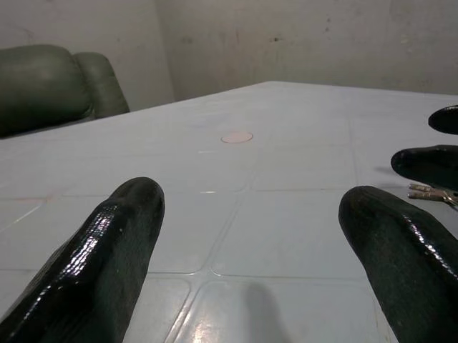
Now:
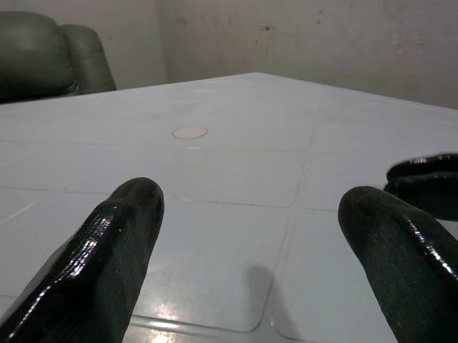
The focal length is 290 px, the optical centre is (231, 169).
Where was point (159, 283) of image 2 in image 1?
[280, 257]
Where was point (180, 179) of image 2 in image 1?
[251, 177]
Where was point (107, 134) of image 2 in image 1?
[159, 146]
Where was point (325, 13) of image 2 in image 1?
[332, 21]
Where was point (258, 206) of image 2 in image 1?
[334, 191]
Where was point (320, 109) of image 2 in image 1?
[348, 108]
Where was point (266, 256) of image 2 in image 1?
hidden
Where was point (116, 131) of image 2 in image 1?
[166, 143]
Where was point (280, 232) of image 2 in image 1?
hidden
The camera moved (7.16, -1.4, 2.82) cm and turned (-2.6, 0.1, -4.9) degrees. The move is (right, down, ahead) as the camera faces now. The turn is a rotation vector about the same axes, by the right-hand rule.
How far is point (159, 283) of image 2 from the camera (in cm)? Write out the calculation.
Match in image 1: (280, 257)
Lens distortion: small
With the camera's turn undone = (280, 257) rotated by (2.6, -0.1, 4.9) degrees = (272, 247)
Disparity in x = 272 - 159 = 113 px
Pixels from centre = 272 - 231 = 41 px
Depth = (focal length * move right - pixels from centre * move ahead) / disparity = (290 * 7.16 - 41 * 2.82) / 113 = (2076.4 - 115.62) / 113 = 1960.78 / 113 = 17.4 cm
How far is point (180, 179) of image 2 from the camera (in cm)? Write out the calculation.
Match in image 1: (251, 177)
Lens distortion: small
With the camera's turn undone = (251, 177) rotated by (2.6, -0.1, 4.9) degrees = (250, 166)
Disparity in x = 250 - 180 = 70 px
Pixels from centre = 250 - 231 = 19 px
Depth = (focal length * move right - pixels from centre * move ahead) / disparity = (290 * 7.16 - 19 * 2.82) / 70 = (2076.4 - 53.58) / 70 = 2022.82 / 70 = 28.9 cm
